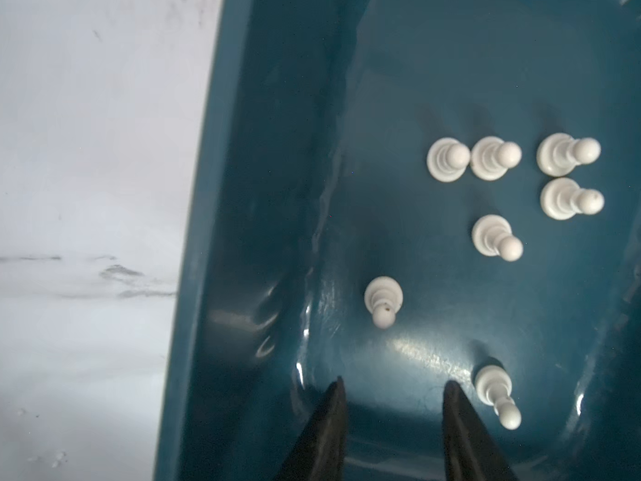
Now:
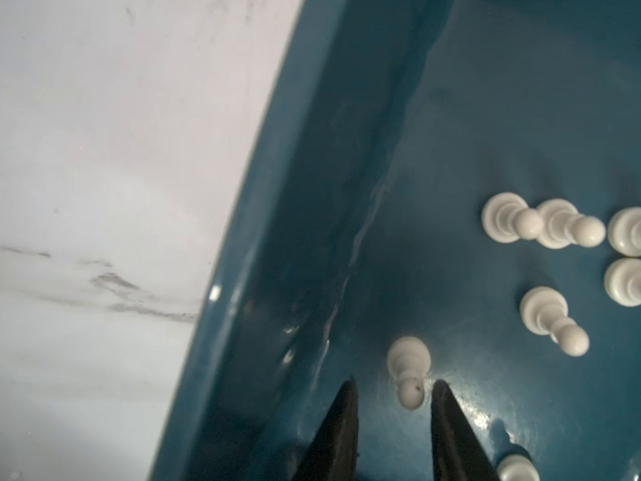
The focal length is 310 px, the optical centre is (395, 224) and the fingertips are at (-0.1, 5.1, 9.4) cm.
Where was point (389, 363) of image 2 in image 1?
[366, 299]
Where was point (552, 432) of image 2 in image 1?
[518, 342]
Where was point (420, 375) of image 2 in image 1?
[393, 304]
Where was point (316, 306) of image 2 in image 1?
[290, 266]
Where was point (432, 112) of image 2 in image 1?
[371, 79]
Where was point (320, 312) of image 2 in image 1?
[296, 270]
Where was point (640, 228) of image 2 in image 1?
[559, 149]
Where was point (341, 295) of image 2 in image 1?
[315, 252]
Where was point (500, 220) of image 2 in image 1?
[441, 162]
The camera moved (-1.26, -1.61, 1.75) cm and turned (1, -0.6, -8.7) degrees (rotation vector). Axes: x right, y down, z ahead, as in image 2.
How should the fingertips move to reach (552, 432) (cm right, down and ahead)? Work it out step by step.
In image 1: (518, 342)
Lens distortion: small
With the camera's turn undone = (518, 342) rotated by (-1, 0.6, 8.7) degrees = (503, 366)
Shift in y = 366 - 432 = -66 px
Pixels from centre = 366 - 224 = 142 px
Depth = (focal length · move down - pixels from centre · move ahead) / shift = (310 · (-1.61) - 142 · 1.75) / (-66) = (-499.1 - 248.5) / (-66) = -747.6 / (-66) = 11.3 cm
Right of the camera ≈ 5.7 cm
Down from the camera ≈ 7.1 cm
From the fingertips = (right, down, depth) - fingertips = (5.7, 7.1, 11.3) - (-0.1, 5.1, 9.4) = (5.8, 2.0, 1.9) cm
Would the fingertips close on that exact spot? no
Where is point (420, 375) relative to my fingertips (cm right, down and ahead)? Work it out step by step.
In image 1: (393, 304)
Lens distortion: small
With the camera's turn undone = (393, 304) rotated by (-1, 0.6, 8.7) degrees = (384, 309)
Shift in y = 309 - 375 = -66 px
Pixels from centre = 309 - 224 = 85 px
Depth = (focal length · move down - pixels from centre · move ahead) / shift = (310 · (-1.61) - 85 · 1.75) / (-66) = (-499.1 - 148.75) / (-66) = -647.85 / (-66) = 9.8 cm
Right of the camera ≈ 0.8 cm
Down from the camera ≈ 4.5 cm
From the fingertips = (right, down, depth) - fingertips = (0.8, 4.5, 9.8) - (-0.1, 5.1, 9.4) = (0.9, -0.6, 0.4) cm
Would the fingertips close on that exact spot? maybe
